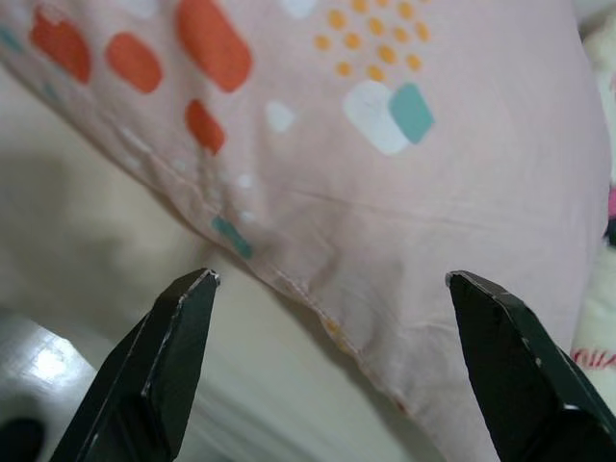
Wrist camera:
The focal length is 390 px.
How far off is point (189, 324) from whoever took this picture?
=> about 8.9 centimetres
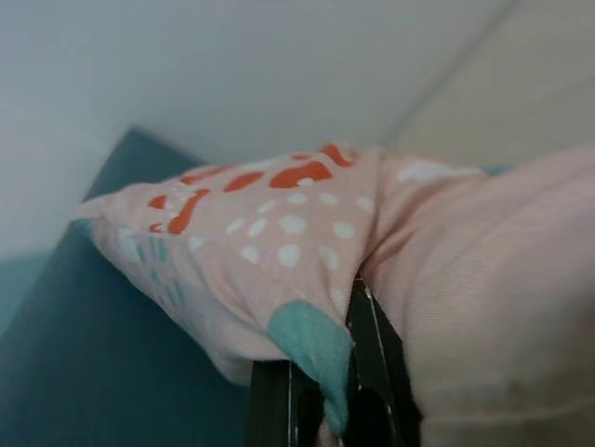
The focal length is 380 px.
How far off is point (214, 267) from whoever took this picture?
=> about 10.6 centimetres
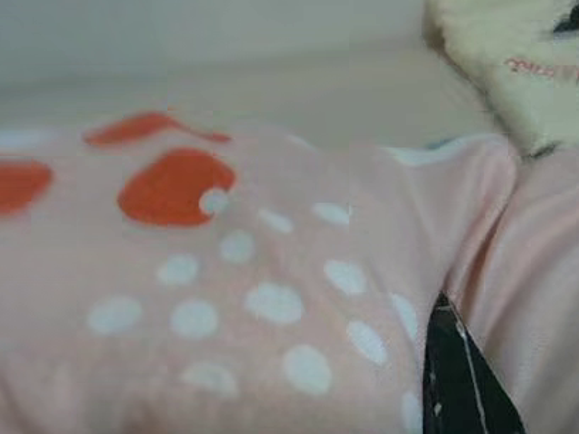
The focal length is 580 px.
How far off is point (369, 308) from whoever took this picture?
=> about 7.5 centimetres
